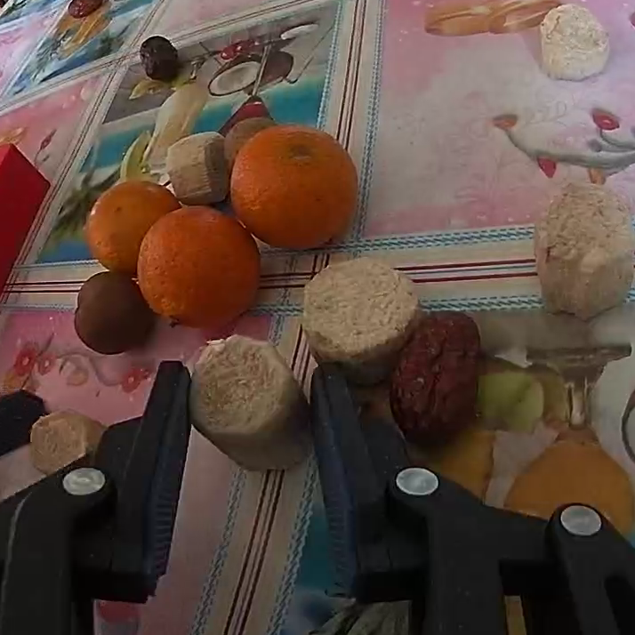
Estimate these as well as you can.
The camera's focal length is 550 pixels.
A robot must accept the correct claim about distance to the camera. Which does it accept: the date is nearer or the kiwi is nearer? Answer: the date is nearer
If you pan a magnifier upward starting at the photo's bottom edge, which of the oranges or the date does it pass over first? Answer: the date
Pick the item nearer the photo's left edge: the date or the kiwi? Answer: the kiwi
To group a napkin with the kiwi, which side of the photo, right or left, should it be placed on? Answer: left
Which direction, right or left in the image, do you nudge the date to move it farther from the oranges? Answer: right
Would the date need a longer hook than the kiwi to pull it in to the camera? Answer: no
